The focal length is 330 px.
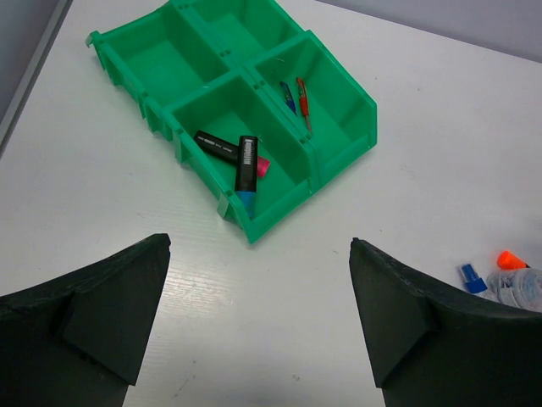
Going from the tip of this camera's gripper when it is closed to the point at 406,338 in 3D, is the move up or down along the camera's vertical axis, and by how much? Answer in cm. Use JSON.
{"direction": "down", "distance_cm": 1.8}

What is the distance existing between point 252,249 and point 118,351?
1.057 ft

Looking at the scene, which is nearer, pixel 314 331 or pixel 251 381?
pixel 251 381

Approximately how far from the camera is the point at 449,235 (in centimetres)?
48.7

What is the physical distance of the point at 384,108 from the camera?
0.543 m

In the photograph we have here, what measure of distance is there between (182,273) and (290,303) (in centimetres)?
13.7

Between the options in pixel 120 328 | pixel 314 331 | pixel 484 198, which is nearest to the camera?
pixel 120 328

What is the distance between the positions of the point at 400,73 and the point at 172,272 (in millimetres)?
498

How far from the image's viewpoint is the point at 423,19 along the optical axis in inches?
24.27

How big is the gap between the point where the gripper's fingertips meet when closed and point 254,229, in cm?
24.0

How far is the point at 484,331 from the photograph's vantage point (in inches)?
2.17

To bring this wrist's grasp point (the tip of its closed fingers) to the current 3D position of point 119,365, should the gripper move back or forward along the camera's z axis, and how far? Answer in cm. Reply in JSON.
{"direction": "back", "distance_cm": 4.7}

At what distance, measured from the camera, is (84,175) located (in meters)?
0.411

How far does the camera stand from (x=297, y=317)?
40.6 centimetres

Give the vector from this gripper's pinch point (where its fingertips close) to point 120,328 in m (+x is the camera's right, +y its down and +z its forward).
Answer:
(-0.041, 0.021, -0.047)

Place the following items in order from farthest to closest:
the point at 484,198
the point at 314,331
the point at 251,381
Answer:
the point at 484,198, the point at 314,331, the point at 251,381

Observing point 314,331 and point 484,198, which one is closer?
point 314,331

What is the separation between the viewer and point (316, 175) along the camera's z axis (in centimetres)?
42.0

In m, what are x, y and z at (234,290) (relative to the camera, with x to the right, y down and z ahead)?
(-0.045, 0.101, 0.402)

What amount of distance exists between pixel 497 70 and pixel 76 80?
728mm

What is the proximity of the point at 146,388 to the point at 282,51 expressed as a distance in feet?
1.419

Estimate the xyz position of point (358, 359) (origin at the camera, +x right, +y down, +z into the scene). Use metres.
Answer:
(0.107, 0.186, 0.403)

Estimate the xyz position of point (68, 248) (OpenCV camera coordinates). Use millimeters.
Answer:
(-234, 49, 380)

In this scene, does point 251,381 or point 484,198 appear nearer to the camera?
point 251,381

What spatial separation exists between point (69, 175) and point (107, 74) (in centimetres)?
15.9

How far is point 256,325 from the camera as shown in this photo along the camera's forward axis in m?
0.393

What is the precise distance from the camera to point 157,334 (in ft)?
1.211
